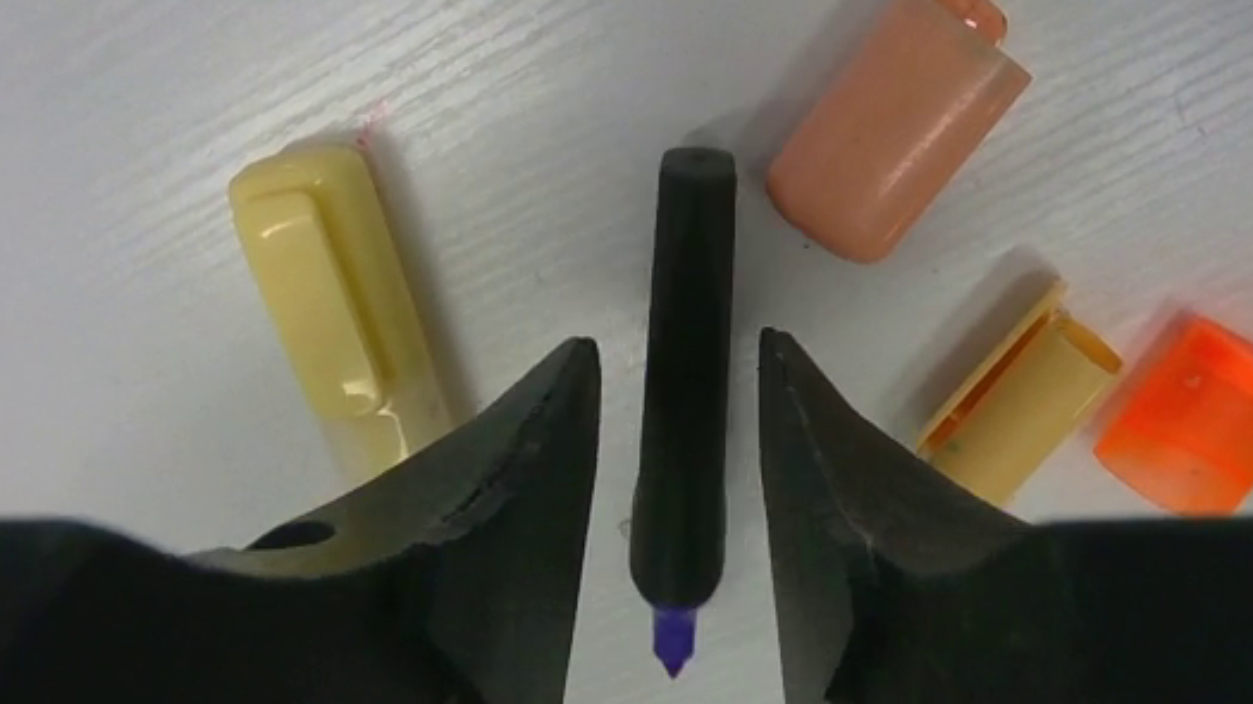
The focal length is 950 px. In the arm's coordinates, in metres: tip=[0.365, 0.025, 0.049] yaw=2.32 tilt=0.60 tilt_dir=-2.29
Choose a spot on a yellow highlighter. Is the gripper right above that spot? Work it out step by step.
Yellow highlighter: at (311, 223)
Spot straight below the gripper: (679, 351)
Offset right in the image ≈ -0.059 m
Offset up in the image ≈ 0.021 m
Image right, in the arm's axes = (cos(yaw), sin(yaw)) = (cos(2.32), sin(2.32)) = (-0.681, 0.732)
Image up, in the arm's axes = (-sin(yaw), cos(yaw)) = (-0.732, -0.681)
Move = offset right × image right + offset up × image up = -0.059 × (-0.681, 0.732) + 0.021 × (-0.732, -0.681) = (0.025, -0.057) m
New position = tip + move = (0.365, 0.025) + (0.025, -0.057) = (0.390, -0.032) m
Length of the move = √(0.025² + (-0.057)²) = 0.062 m
Lined up (within 0.02 m)? 0.062 ≥ 0.02, so no
